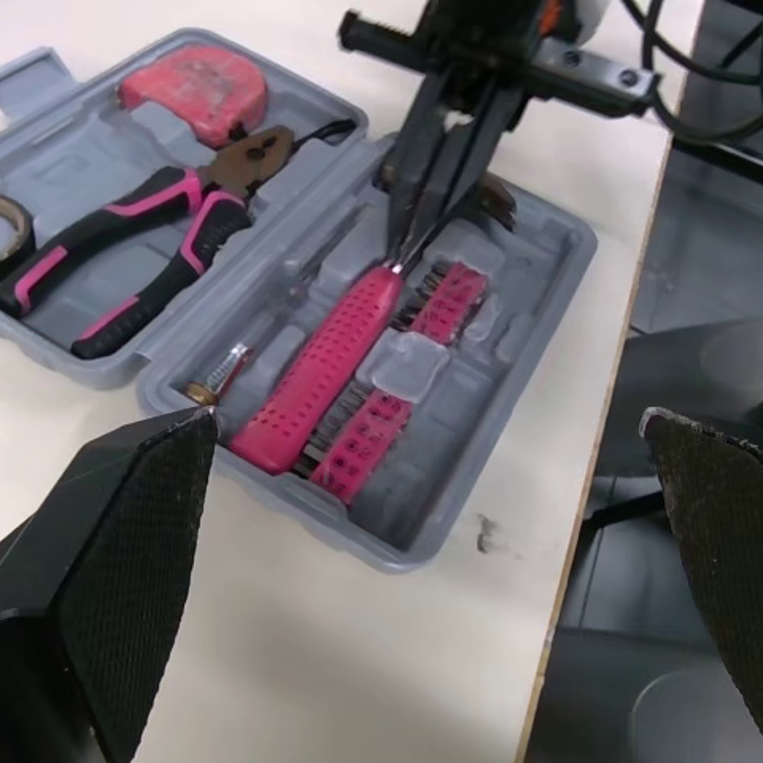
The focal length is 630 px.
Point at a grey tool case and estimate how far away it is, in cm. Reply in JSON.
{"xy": [73, 151], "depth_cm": 28.3}
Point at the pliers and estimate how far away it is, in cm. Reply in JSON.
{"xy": [210, 191], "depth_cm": 28.3}
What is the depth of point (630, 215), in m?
0.352
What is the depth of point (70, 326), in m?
0.237
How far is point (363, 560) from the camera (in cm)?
20.5
